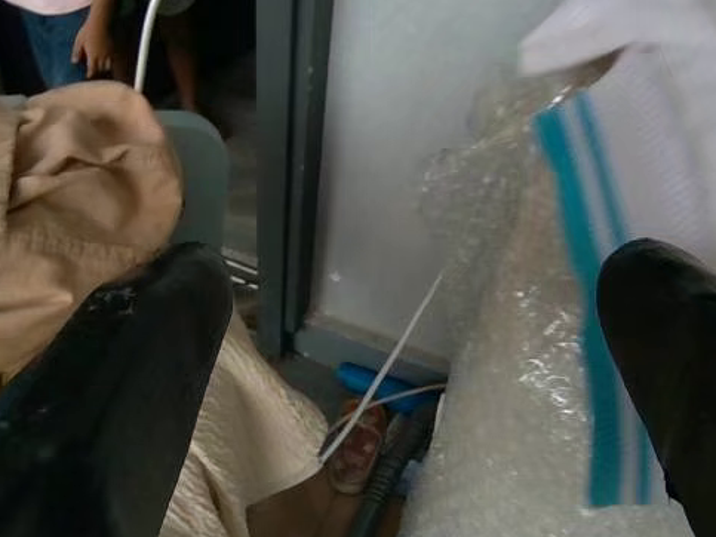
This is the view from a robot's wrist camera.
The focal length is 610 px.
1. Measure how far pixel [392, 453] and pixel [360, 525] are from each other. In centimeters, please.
11.0 cm
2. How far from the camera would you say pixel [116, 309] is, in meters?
0.073 m
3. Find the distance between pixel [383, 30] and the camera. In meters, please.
0.778 m
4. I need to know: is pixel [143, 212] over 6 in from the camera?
yes
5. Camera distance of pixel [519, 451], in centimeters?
21.3 cm
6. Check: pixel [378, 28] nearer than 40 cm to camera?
no
